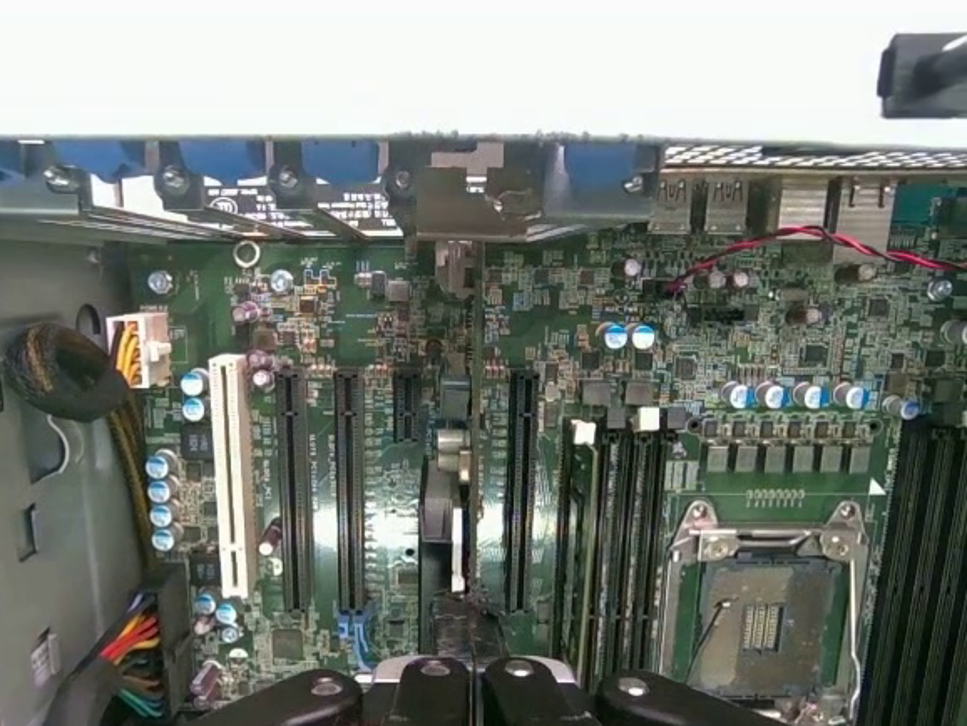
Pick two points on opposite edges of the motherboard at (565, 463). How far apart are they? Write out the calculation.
Actual span ≈ 27.6 cm
Edges: (147, 442), (899, 481)
Apparent span = √((899 - 147)² + (481 - 442)²) = 753 px
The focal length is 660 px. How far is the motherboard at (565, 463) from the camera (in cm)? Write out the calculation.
Depth = focal length · actual span / apparent span = 660 · 27.6 / 753 = 24.2 cm
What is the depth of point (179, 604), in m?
0.238
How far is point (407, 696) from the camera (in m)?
0.097
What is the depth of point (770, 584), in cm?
24.7
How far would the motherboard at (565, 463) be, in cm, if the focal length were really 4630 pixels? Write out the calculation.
Depth = focal length · actual span / apparent span = 4630 · 27.6 / 753 = 169.7 cm
